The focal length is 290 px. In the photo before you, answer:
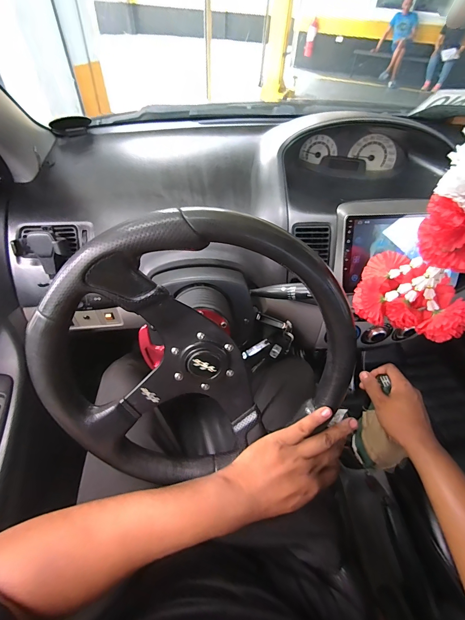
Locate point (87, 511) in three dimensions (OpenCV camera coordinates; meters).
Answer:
(-0.146, 0.204, 0.296)

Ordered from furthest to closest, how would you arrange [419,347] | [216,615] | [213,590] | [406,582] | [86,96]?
[86,96] > [419,347] > [406,582] > [213,590] > [216,615]

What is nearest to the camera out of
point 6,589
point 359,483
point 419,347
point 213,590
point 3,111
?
point 6,589

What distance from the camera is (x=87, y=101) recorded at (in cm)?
147.3

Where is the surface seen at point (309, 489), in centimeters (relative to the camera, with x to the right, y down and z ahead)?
(8.9, 20.7, 33.7)

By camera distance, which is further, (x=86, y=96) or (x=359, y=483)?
(x=86, y=96)

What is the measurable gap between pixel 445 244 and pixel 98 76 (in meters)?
1.898

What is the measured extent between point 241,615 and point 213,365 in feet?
0.818

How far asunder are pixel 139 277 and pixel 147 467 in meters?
0.243

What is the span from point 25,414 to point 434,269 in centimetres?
61.3

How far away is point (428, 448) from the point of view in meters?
0.407

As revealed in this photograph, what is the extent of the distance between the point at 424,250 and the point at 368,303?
9.5cm

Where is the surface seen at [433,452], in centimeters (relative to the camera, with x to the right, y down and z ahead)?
(27.7, 19.6, 40.2)

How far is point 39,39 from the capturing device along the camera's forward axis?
4.061 feet

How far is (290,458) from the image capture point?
339mm

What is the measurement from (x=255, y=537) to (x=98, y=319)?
440 mm

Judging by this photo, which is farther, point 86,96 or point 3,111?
point 86,96

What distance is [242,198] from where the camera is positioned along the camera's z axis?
21.43 inches

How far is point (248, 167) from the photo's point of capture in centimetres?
57.8

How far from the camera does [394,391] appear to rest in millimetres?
477

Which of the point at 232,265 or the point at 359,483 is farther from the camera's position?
the point at 359,483

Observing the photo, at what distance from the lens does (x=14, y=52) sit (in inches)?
48.24

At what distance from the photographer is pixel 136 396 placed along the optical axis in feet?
1.122
